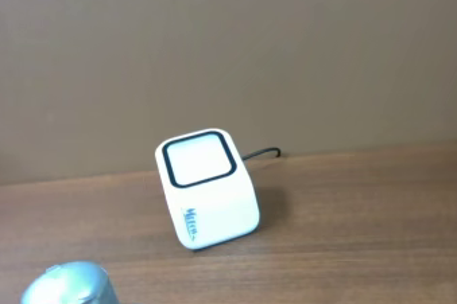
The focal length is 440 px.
I'd like to know the width of the white scanner.
(A) 89 mm
(B) 57 mm
=> A
Camera distance of the white scanner?
(A) 907 mm
(B) 112 mm
(C) 225 mm
(D) 451 mm
=> D
